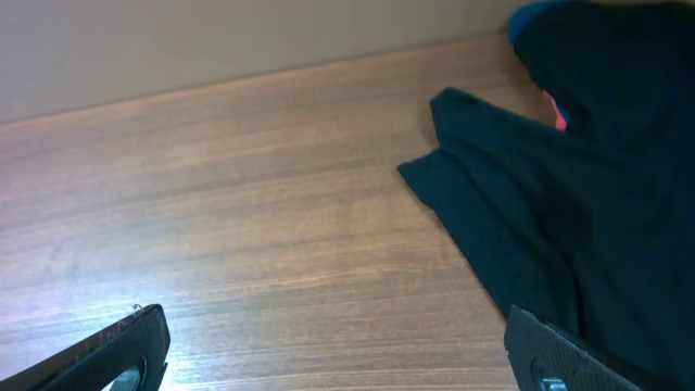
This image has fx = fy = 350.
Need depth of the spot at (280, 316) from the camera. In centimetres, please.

35.7 cm

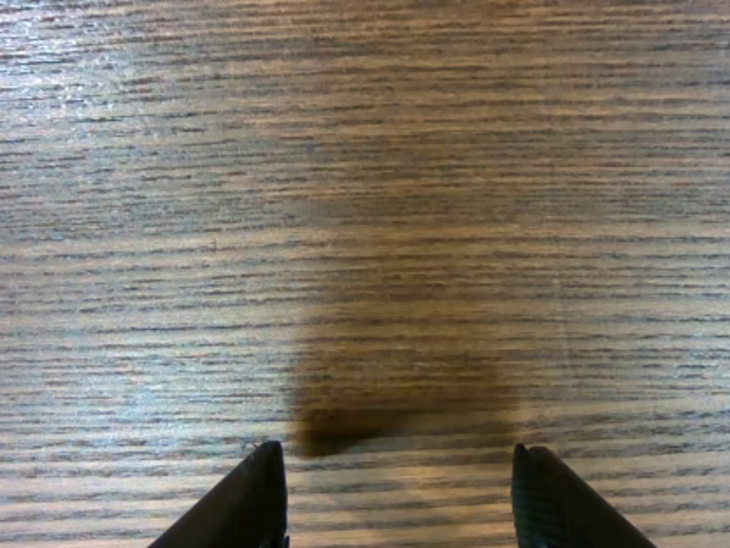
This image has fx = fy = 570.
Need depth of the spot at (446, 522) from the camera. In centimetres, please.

10.7 cm

